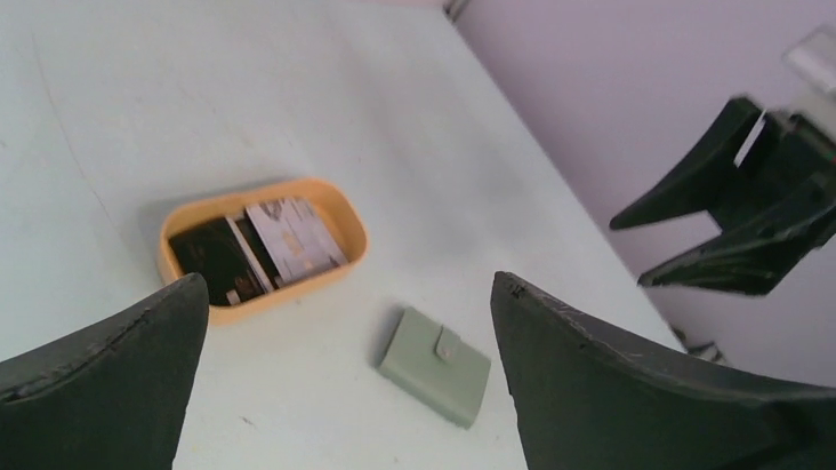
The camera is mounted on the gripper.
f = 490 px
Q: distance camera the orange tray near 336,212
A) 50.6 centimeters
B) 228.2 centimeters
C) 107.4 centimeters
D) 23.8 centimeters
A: A)
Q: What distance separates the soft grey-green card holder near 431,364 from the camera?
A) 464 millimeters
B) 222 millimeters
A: A)
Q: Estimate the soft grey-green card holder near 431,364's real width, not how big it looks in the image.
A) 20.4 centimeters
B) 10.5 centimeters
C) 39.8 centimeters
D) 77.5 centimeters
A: B)
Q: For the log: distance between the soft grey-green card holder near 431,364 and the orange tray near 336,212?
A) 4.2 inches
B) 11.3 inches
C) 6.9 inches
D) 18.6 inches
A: C)
